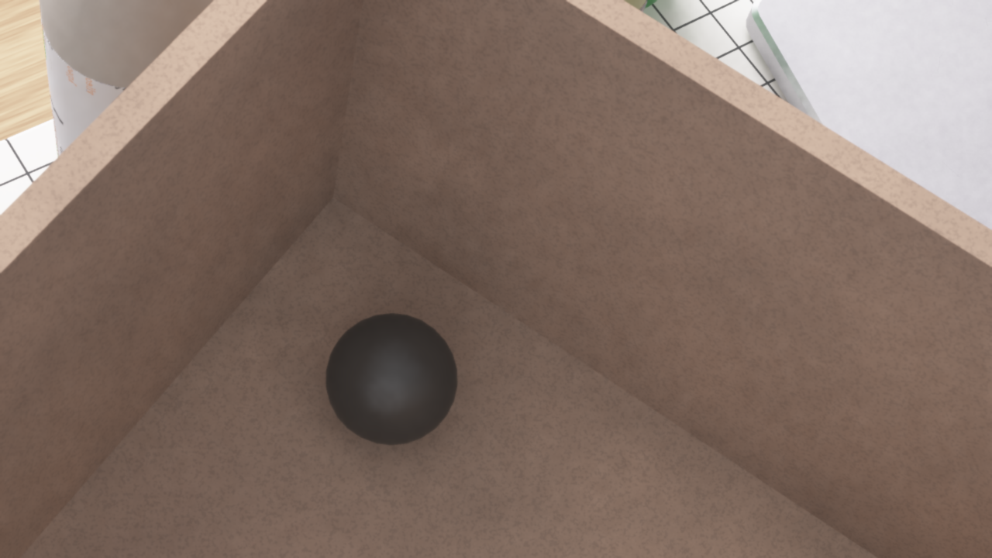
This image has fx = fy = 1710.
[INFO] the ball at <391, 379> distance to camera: 53 cm
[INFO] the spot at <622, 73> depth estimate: 46 cm
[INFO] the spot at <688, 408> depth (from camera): 58 cm
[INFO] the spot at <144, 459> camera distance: 55 cm
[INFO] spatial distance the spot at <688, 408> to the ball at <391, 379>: 11 cm
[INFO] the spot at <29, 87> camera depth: 149 cm
